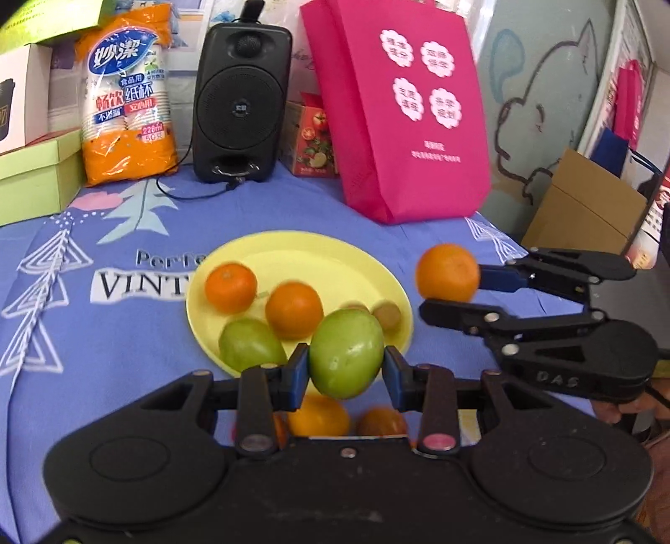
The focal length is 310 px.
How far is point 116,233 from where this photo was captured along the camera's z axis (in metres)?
0.27

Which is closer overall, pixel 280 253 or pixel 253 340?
pixel 253 340

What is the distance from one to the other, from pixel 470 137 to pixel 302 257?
398 millimetres

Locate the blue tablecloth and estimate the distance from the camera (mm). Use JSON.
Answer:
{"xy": [104, 335], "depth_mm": 177}

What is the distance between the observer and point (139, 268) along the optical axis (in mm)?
240

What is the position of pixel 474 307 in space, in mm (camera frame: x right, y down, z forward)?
(74, 18, 169)

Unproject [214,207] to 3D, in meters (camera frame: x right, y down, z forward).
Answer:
(-0.162, -0.084, 0.352)

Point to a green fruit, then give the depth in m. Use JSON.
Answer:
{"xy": [346, 352], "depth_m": 0.131}

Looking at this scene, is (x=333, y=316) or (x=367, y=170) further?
(x=367, y=170)

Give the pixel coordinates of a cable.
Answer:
(188, 198)

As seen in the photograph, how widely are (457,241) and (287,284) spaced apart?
0.30 m

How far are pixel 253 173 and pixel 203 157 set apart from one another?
7.9cm

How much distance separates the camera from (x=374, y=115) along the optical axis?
367mm

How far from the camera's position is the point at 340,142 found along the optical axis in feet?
1.32

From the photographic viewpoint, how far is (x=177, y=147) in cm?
43.8

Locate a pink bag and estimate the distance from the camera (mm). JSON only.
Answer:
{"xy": [402, 109], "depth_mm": 405}

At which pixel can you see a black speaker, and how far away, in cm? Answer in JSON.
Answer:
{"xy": [242, 104], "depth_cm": 35.2}

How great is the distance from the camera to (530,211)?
3.697ft

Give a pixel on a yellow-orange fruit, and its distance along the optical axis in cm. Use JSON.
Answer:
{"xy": [318, 414], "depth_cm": 16.2}

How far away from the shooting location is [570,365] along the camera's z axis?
11.1 centimetres

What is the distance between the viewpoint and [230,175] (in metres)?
0.40

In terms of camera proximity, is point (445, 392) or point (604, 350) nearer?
point (445, 392)

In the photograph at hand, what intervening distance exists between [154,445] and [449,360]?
0.777ft
